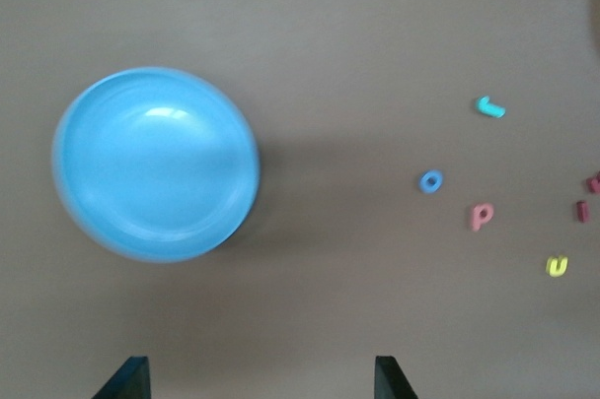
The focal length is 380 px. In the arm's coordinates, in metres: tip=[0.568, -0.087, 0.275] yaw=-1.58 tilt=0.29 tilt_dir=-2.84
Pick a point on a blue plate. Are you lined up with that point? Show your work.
Blue plate: at (156, 166)
Spot straight below the gripper: (254, 193)
Offset right in the picture ~ -0.101 m
Offset up in the picture ~ 0.030 m
Picture right, in the arm's axes = (cos(yaw), sin(yaw)) = (cos(-1.58), sin(-1.58)) = (-0.009, -1.000)
Picture up, in the arm's axes = (-sin(yaw), cos(yaw)) = (1.000, -0.009)
Move = offset right * picture right + offset up * picture up = -0.101 * (-0.009, -1.000) + 0.030 * (1.000, -0.009) = (0.031, 0.101) m
Target = tip + move = (0.568, -0.087) + (0.031, 0.101) = (0.599, 0.014) m
Length of the move = sqrt(0.031**2 + 0.101**2) = 0.106 m
Lined up (within 0.02 m)? 0.106 >= 0.02, so no
